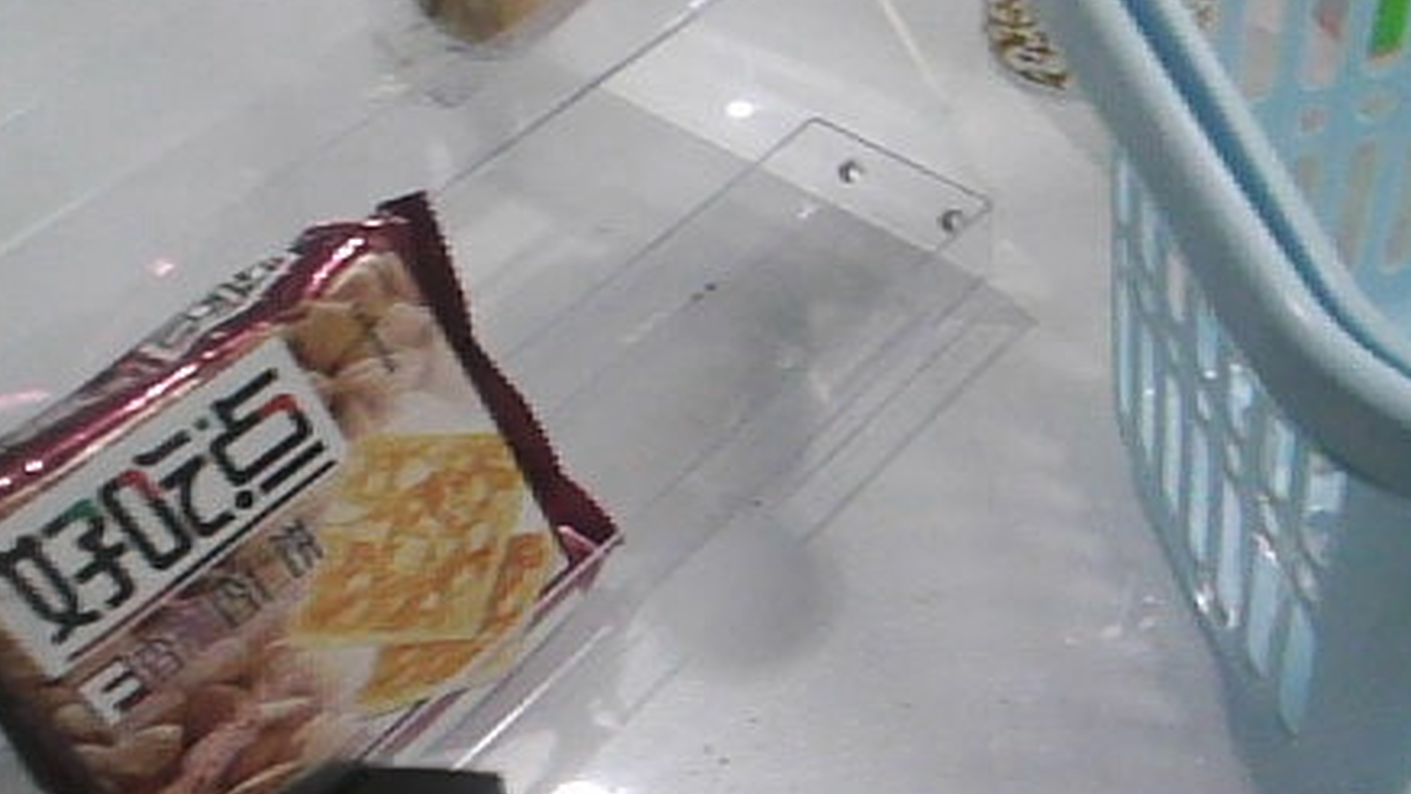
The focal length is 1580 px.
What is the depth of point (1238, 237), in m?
0.280
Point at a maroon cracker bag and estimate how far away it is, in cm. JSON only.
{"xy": [295, 527], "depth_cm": 36.9}
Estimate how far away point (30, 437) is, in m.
0.334
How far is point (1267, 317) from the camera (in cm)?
27.1
